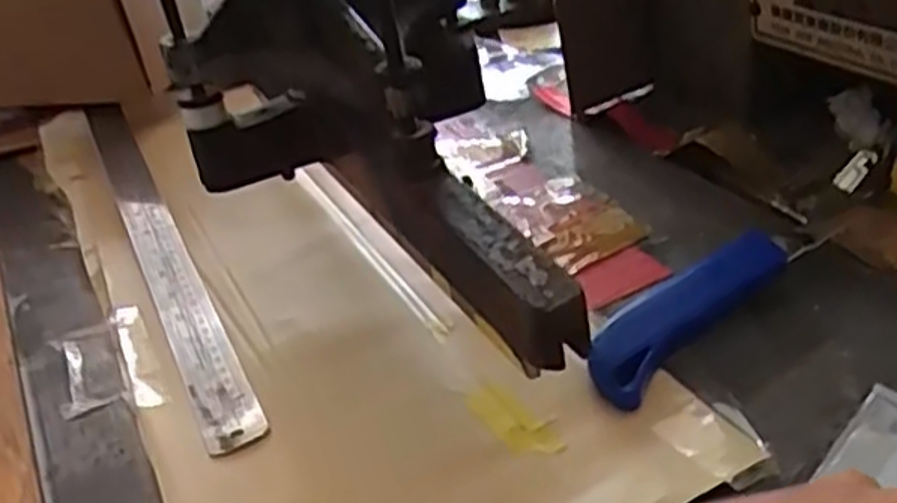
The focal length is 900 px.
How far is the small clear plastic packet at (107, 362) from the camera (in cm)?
46.5
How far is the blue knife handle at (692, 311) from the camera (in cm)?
43.3
